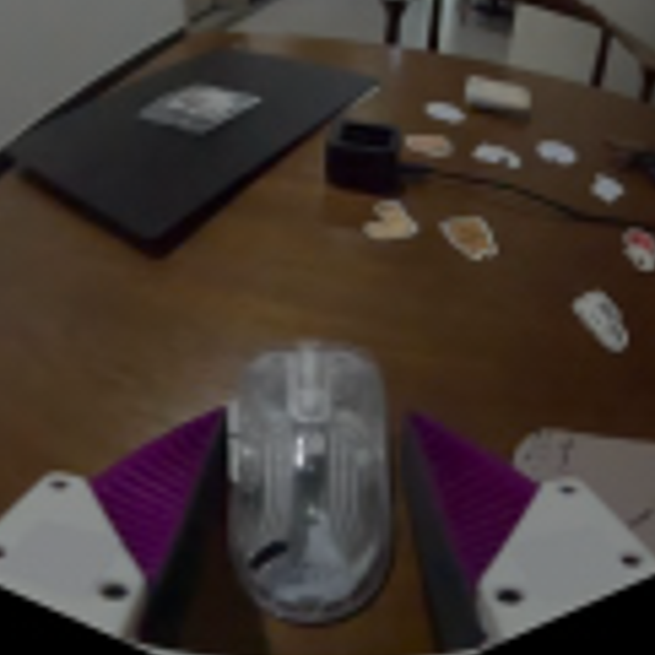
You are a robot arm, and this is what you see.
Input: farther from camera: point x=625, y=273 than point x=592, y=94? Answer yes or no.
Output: No.
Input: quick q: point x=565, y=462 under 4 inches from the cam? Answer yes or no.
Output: No.
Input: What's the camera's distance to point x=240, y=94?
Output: 16 inches.
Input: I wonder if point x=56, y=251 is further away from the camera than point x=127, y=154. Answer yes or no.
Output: No.
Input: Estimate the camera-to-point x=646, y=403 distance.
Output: 9 inches.
